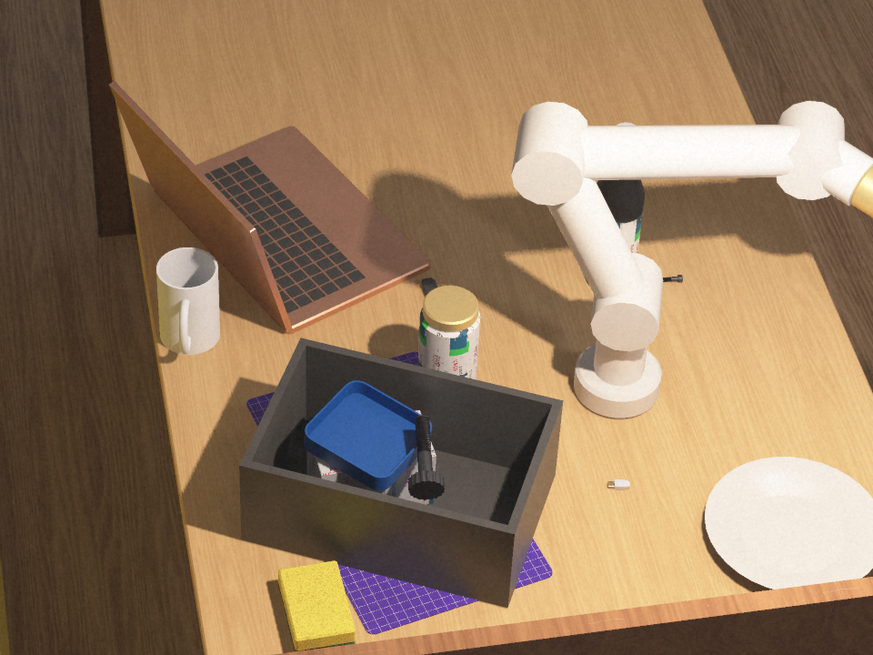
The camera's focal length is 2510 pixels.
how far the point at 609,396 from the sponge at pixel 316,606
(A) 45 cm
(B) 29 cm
A
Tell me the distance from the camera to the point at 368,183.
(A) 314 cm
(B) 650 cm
A
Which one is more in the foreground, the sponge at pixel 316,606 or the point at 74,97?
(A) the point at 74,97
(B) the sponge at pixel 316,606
B
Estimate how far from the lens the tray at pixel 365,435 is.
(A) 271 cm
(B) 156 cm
A
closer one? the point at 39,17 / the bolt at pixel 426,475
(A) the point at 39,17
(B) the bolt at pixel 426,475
B
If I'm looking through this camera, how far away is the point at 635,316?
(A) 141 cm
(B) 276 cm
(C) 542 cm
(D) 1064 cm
B
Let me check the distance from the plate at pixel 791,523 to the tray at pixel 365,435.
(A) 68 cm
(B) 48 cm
B
